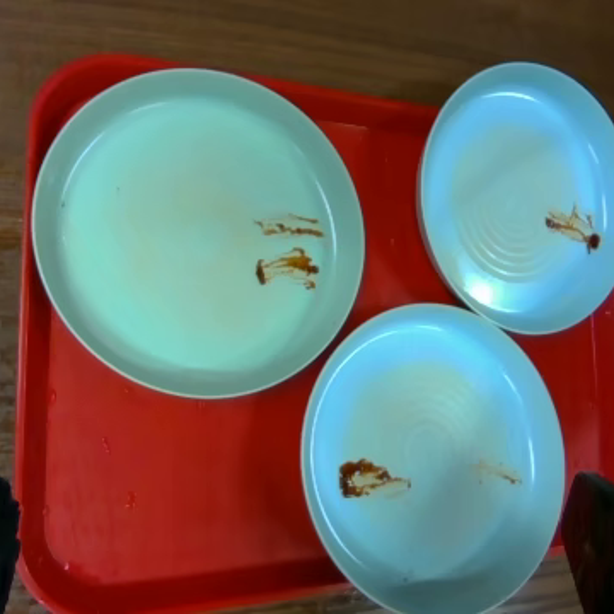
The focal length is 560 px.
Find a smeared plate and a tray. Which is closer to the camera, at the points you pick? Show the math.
Smeared plate: at (524, 203), depth ≈ 39.5 cm
Tray: at (164, 529), depth ≈ 29.2 cm
Compare the depths: 29.2 < 39.5
Answer: tray
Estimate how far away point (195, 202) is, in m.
0.319
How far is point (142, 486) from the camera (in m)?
0.291
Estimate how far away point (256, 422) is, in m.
0.317
